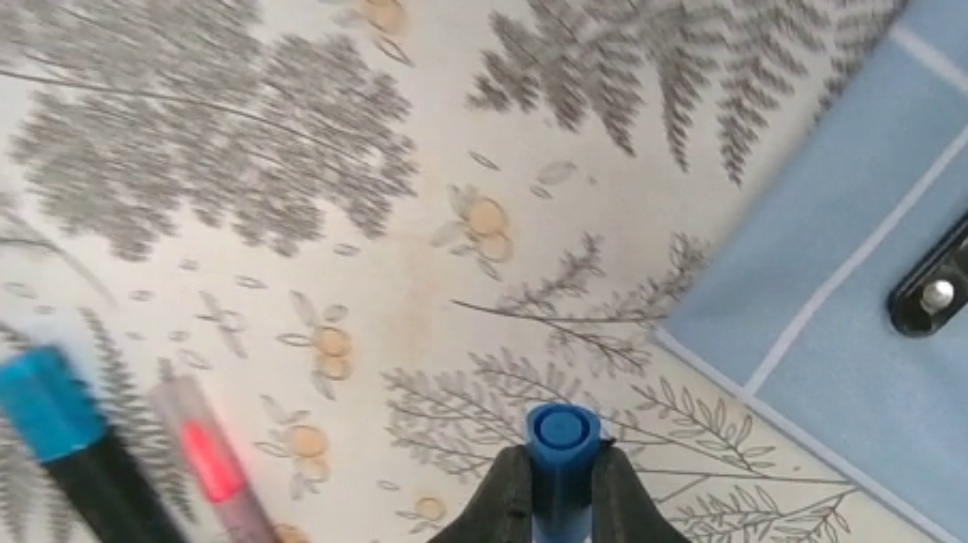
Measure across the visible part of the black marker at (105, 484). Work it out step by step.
Real span ≈ 2.3 cm
Edges: (75, 507), (135, 462)
Apparent span = sqrt((135 - 75)^2 + (507 - 462)^2) = 75 px
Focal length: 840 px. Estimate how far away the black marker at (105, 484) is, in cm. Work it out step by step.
Distance = focal length * real span / apparent span = 840 * 2.3 / 75 = 25.8 cm
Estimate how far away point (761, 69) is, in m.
0.18
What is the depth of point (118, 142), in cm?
22.6
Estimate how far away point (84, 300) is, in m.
0.25
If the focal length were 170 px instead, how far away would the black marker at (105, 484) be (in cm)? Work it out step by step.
Distance = focal length * real span / apparent span = 170 * 2.3 / 75 = 5.2 cm
